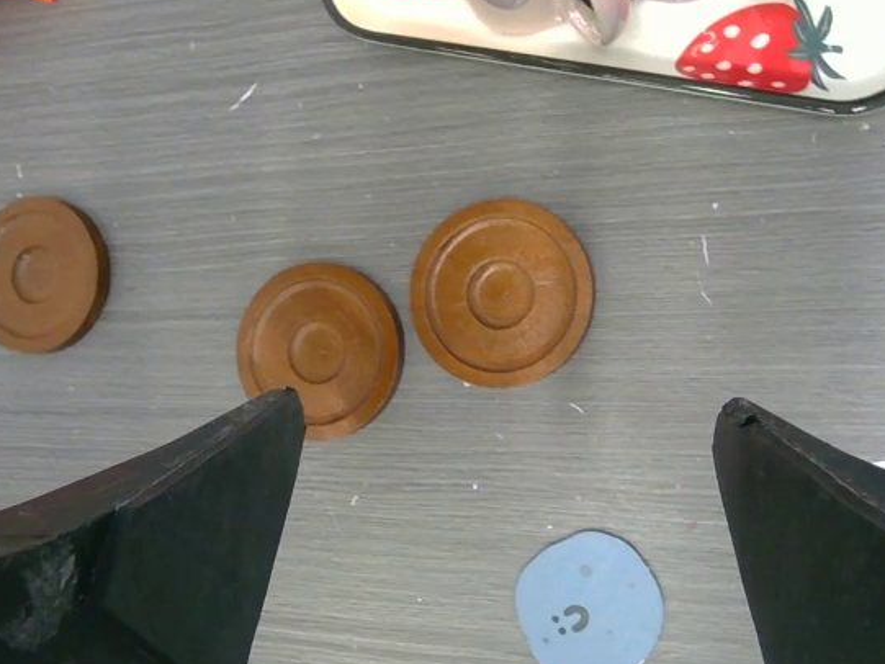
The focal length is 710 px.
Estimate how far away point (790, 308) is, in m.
0.38
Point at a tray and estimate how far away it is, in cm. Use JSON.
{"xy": [880, 8], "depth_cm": 37.1}
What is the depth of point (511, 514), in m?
0.41
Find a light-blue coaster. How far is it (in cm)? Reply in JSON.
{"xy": [591, 612], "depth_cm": 39.9}
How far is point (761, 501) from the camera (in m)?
0.12
